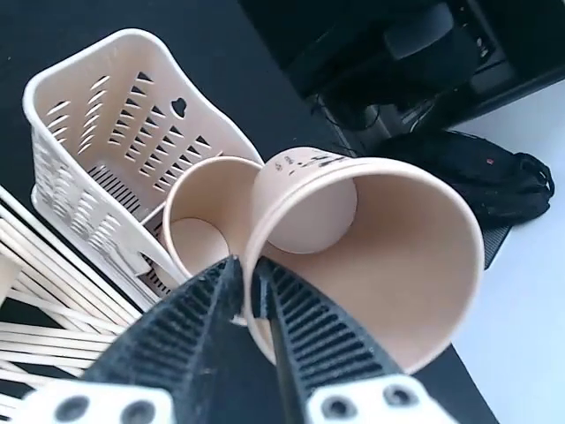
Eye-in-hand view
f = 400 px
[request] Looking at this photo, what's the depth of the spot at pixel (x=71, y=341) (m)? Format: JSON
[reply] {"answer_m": 0.283}
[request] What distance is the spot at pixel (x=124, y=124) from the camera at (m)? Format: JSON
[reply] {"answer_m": 0.285}
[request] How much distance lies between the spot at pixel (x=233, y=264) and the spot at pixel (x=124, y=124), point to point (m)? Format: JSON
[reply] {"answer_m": 0.199}
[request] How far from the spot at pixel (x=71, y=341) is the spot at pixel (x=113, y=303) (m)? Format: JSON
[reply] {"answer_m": 0.036}
